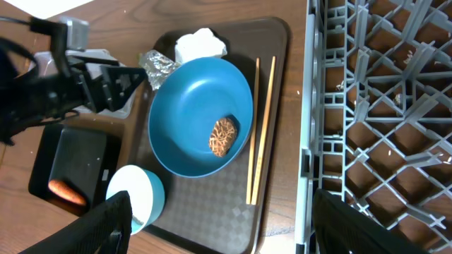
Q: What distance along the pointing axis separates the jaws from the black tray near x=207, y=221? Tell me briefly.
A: 0.209 metres forward.
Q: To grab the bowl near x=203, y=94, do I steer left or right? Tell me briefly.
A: I'd say left.
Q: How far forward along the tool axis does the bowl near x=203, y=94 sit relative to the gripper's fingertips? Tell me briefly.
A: The bowl near x=203, y=94 is 0.346 metres ahead.
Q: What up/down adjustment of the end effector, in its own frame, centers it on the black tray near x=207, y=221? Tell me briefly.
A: Around 0.233 metres down, I think.
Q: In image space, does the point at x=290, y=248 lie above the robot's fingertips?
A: No.
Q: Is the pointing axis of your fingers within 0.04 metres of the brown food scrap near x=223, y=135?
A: no
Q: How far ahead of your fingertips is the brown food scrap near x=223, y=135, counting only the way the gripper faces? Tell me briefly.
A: 0.260 metres.
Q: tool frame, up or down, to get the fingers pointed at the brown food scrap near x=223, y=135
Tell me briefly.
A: Move the gripper down.
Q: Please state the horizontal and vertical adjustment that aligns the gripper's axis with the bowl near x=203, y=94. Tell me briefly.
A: The gripper should go 0.042 metres left and 0.055 metres down.
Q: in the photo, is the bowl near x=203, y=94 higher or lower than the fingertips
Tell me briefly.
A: In the photo, the bowl near x=203, y=94 appears higher than the fingertips.
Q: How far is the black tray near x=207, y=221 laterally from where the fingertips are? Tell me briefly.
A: 0.028 metres left or so.
